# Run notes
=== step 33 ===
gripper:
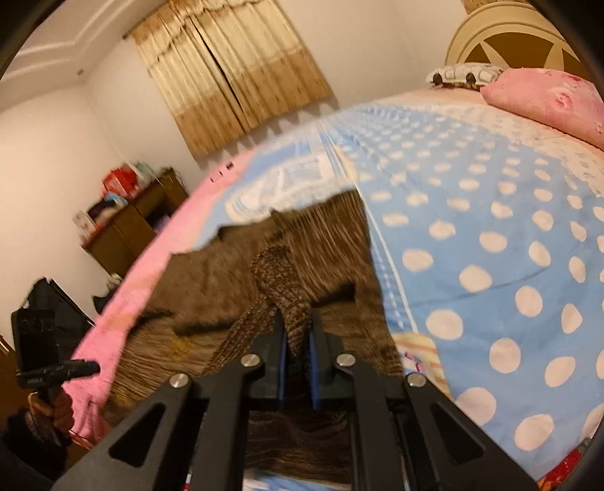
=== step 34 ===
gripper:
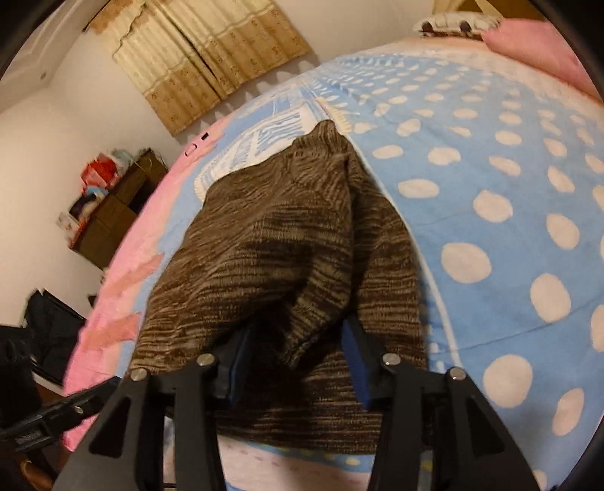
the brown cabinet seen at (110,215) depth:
1.295 metres.
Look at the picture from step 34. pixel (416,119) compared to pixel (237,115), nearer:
Pixel (416,119).
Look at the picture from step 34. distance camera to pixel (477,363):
0.076 metres.
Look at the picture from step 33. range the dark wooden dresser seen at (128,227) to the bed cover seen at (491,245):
1.968 metres.
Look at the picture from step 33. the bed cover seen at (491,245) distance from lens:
0.164 metres.
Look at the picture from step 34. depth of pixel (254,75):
1.497 metres.
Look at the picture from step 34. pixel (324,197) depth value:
0.129 metres.
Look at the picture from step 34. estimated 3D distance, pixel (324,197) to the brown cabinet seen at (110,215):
1.812 metres.
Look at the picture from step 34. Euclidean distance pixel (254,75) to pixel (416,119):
1.942 metres.
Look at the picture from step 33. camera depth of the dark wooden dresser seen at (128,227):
1.463 metres.
